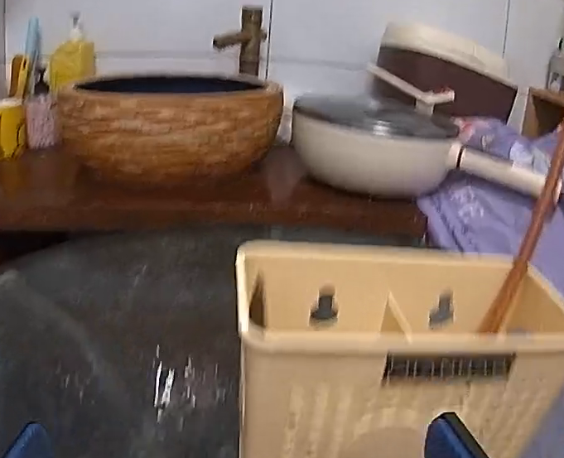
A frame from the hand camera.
Prompt: For this photo, is point (484, 29) or point (103, 346) closer to the camera?
Response: Point (103, 346)

Prompt: depth from camera for point (269, 354)
Answer in inches.
Response: 6.3 inches

Prompt: Report the depth value at point (353, 408). Answer in inches.
Response: 6.8 inches

Prompt: Guess how far point (60, 286) is from the lens. Answer in inches.
Response: 18.7 inches

Prompt: Taking 28 inches as the threshold, is point (180, 400) beyond it from the camera? Yes or no?
Response: No

Prompt: distance camera point (405, 171)
Answer in inches.
Response: 29.7 inches

Prompt: How long would a straight line from point (60, 286) to point (353, 408) be? Answer in inches.
Response: 15.4 inches

